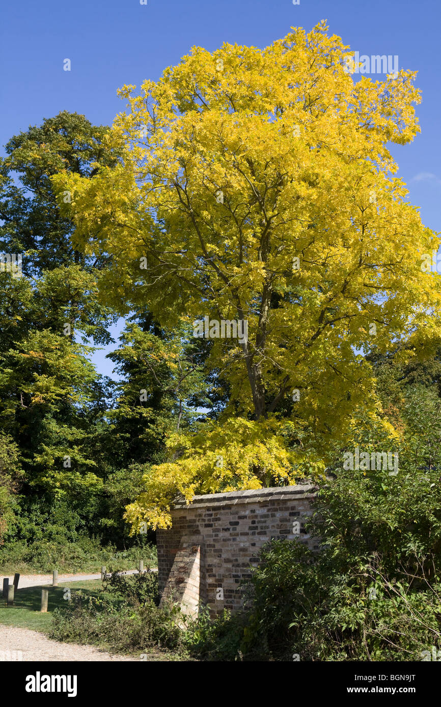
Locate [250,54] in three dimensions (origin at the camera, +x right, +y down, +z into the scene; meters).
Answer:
(0.63, -6.33, 12.23)

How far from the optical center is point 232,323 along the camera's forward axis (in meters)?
13.6

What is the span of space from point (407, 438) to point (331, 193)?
18.7ft

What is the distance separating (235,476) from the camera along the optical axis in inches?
422

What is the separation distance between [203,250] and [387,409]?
41.6ft

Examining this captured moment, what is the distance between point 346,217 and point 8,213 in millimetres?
23596

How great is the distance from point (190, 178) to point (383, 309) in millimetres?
4772

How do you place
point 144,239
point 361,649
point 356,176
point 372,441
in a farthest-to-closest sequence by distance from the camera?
point 144,239 → point 356,176 → point 372,441 → point 361,649

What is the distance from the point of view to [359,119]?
13.3 m

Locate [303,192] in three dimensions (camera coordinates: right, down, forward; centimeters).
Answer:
(159, -307, 1102)

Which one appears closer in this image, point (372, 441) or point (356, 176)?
point (372, 441)

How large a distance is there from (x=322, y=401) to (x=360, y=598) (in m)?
5.76

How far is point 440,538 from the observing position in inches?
247

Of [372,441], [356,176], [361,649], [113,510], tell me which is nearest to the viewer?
[361,649]

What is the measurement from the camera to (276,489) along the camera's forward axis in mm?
8672

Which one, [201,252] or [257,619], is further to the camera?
[201,252]

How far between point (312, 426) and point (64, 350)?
1750cm

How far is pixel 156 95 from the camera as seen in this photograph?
12234 mm

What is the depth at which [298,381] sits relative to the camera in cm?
1196

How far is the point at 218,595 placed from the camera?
9328 millimetres

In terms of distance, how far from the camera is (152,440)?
28.6 metres

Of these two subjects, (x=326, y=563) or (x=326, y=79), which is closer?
(x=326, y=563)

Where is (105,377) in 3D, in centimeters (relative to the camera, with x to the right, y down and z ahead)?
(-626, 132, 3148)
